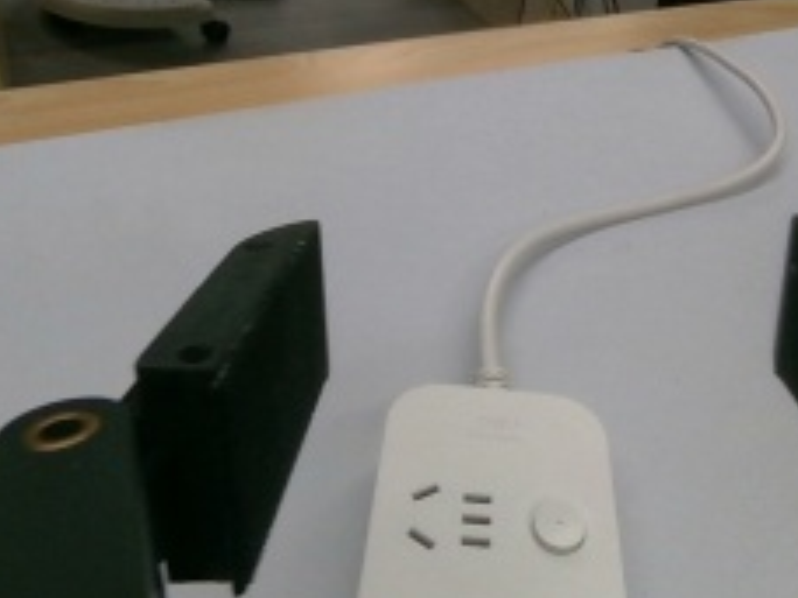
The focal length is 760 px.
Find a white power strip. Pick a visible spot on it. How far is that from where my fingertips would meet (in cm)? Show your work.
Where the fingertips would meet: pixel (537, 278), depth ≈ 11.4 cm
White power strip: pixel (495, 547), depth ≈ 19.7 cm
Ahead = object depth − fingertip depth = 19.7 − 11.4 = 8.3 cm
Right of the fingertips ≈ -0.4 cm
Down from the fingertips ≈ 7.6 cm
Total distance = √(ahead² + right² + down²) = √(8.3² + (-0.4)² + 7.6²) = 11.3 cm
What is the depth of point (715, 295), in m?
0.331
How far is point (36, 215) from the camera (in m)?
0.329
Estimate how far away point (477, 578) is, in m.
0.190
